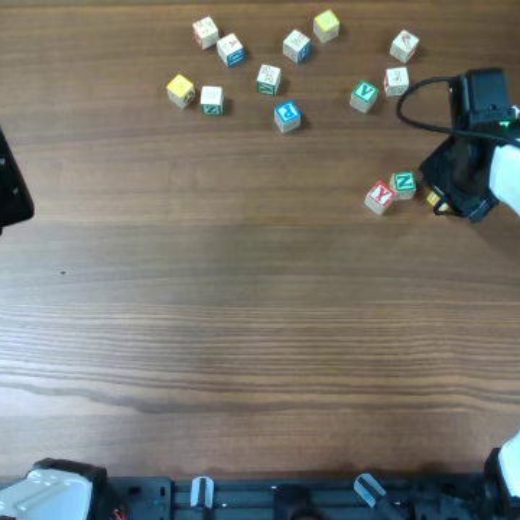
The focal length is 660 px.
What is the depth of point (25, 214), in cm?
44.9
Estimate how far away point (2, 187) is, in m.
0.44
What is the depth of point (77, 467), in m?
0.70
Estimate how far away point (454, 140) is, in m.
0.83
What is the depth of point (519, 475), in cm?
65.0
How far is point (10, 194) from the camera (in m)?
0.44
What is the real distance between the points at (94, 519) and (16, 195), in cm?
41.5
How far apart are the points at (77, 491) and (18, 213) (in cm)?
33.4
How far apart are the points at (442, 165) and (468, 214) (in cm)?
7.0
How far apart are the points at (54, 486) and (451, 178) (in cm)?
55.0
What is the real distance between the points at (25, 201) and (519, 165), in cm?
42.4
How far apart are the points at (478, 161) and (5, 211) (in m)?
0.45
